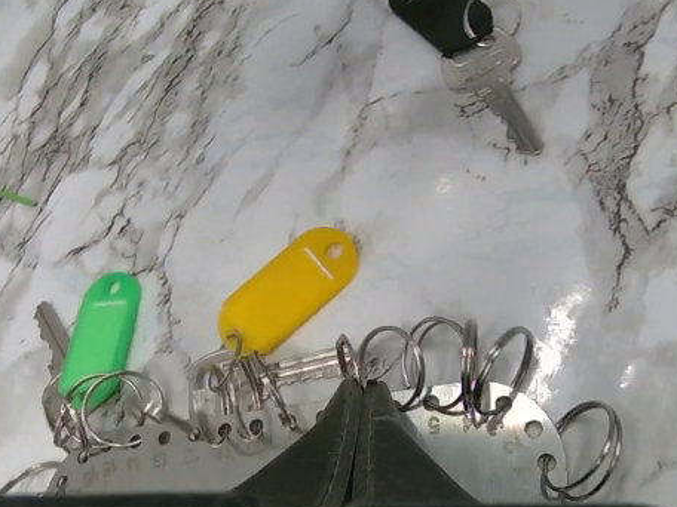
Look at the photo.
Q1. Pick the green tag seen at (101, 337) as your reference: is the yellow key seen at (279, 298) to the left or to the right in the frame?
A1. right

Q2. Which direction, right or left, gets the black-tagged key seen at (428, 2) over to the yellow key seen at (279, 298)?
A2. left

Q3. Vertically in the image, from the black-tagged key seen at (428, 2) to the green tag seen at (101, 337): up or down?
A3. down

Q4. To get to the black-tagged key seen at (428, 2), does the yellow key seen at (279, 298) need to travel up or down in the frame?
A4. up

